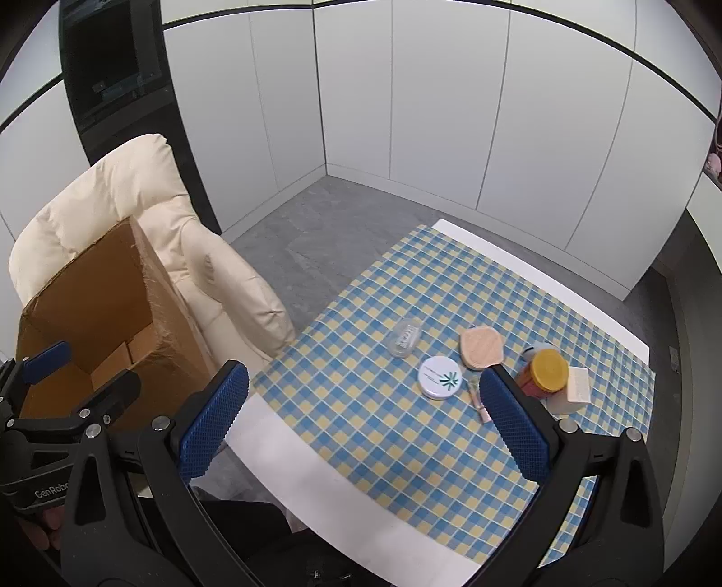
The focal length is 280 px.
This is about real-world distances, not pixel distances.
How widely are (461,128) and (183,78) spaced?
1.090 m

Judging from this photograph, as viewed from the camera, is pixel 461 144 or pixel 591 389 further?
pixel 461 144

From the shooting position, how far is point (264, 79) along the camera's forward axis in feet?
2.928

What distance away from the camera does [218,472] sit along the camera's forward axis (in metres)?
0.600

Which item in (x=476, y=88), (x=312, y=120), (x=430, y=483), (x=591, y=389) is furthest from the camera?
(x=312, y=120)

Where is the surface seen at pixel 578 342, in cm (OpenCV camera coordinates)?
(35.5, 9.6, 34.7)

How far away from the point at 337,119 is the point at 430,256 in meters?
1.155

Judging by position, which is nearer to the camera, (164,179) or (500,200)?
(164,179)

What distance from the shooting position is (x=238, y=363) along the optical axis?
9.7 cm

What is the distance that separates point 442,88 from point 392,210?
636mm

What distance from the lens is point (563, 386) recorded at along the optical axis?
25.2cm

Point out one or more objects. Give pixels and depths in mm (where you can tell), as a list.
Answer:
- clear case [404,337]
- checked cloth [382,433]: 291 mm
- white block [578,389]: 252 mm
- peach compact [482,347]: 340 mm
- yellow-lidded jar [543,371]: 265 mm
- small tube [476,401]

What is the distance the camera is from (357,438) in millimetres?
287

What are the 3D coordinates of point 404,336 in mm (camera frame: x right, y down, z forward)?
(54, 67, 356)

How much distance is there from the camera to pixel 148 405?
19.1cm

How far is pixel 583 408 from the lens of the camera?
0.908 feet

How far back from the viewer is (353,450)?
0.912ft

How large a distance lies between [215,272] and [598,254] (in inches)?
54.28
